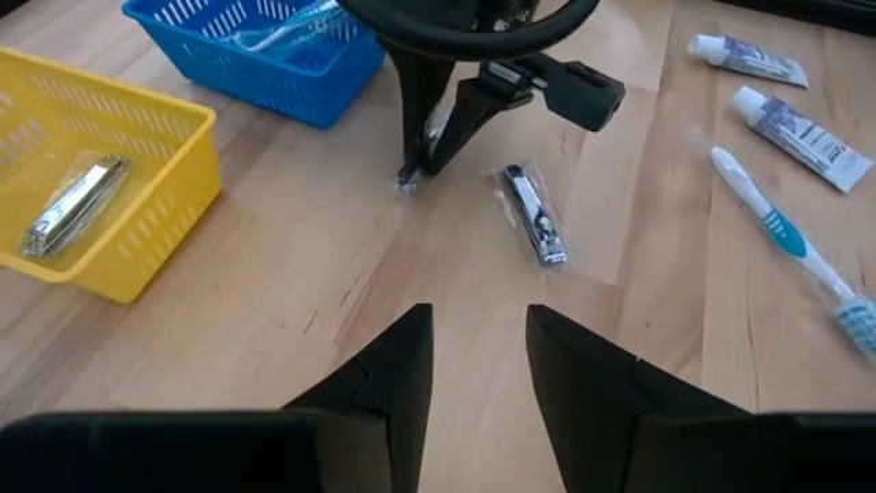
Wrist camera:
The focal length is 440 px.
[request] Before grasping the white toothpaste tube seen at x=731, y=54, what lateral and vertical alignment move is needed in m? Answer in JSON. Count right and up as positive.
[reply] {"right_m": 0.228, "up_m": 0.084}
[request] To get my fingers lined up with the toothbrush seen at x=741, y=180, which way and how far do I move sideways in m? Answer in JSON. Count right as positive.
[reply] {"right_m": 0.195}
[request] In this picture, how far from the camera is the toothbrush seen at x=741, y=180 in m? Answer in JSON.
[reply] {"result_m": 0.302}
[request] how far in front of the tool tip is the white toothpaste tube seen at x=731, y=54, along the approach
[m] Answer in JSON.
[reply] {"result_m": 0.299}
